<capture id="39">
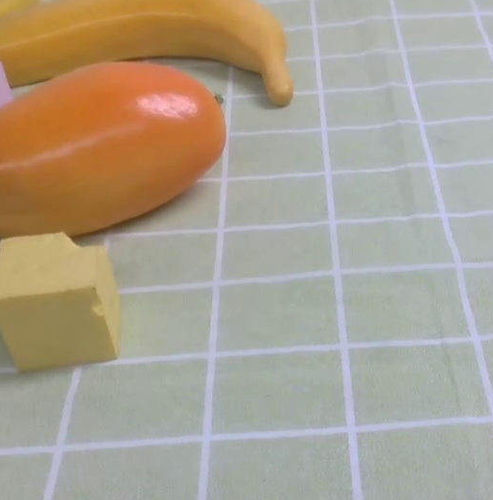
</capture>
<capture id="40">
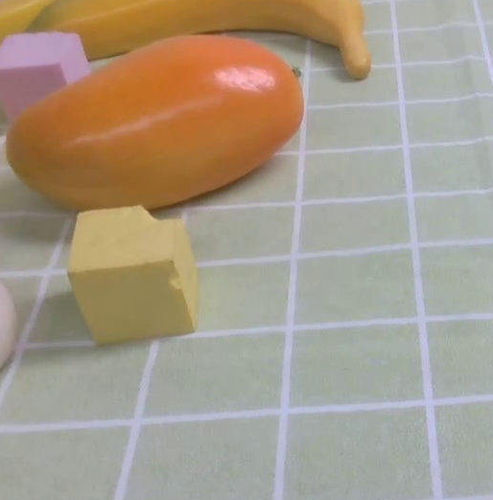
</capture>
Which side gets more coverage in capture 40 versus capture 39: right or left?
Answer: Left.
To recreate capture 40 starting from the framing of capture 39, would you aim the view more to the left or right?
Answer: Left.
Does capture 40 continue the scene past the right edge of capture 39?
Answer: No.
